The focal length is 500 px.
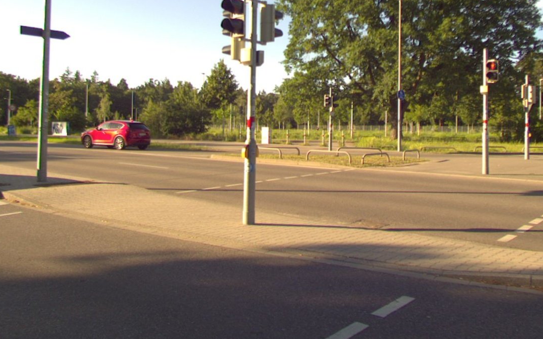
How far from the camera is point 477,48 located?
124 feet

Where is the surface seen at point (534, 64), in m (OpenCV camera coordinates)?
(19.16, -7.42, 35.79)

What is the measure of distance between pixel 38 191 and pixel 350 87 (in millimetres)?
34454

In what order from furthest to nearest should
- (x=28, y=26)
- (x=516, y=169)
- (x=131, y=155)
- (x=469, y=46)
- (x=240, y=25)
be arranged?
(x=469, y=46) → (x=131, y=155) → (x=516, y=169) → (x=28, y=26) → (x=240, y=25)

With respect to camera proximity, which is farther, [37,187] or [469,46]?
[469,46]

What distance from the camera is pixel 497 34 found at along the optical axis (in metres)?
34.0

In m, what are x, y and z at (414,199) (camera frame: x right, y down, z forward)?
(2.65, 0.53, 9.37)

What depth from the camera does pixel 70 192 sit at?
987cm

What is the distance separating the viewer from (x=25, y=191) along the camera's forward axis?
385 inches

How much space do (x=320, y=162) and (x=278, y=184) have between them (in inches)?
221

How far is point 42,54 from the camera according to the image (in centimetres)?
1115

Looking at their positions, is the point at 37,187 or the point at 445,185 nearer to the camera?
the point at 37,187

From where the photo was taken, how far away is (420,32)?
111 feet

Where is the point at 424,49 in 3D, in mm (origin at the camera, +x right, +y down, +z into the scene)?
(11186, -8471, 35711)

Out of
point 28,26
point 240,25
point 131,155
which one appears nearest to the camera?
point 240,25

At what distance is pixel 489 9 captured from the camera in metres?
39.1

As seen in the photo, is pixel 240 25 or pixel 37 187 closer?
pixel 240 25

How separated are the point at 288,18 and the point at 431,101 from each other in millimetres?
13974

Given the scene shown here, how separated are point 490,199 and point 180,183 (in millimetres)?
6912

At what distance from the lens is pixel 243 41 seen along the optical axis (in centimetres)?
714

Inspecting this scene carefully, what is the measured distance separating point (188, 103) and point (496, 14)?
25.6 metres

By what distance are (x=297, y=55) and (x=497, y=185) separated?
103 feet

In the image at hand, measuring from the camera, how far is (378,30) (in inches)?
1376
